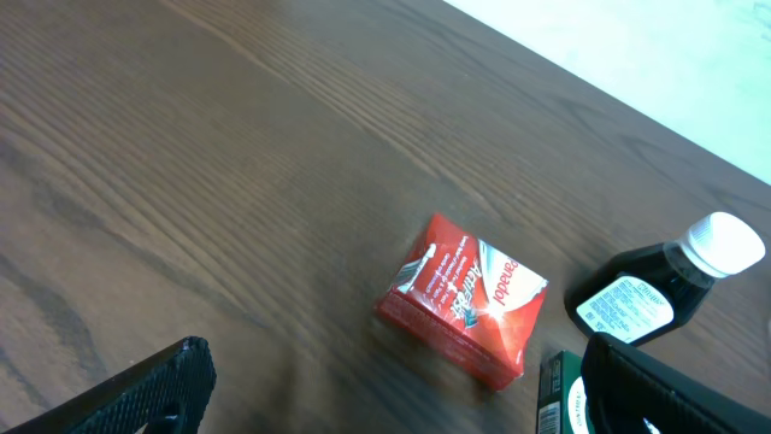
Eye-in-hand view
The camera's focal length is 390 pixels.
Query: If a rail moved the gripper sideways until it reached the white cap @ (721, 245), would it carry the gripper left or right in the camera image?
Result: Right.
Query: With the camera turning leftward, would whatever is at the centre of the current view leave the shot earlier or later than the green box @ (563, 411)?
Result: Later.
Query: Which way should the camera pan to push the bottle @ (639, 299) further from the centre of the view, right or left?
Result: Left.
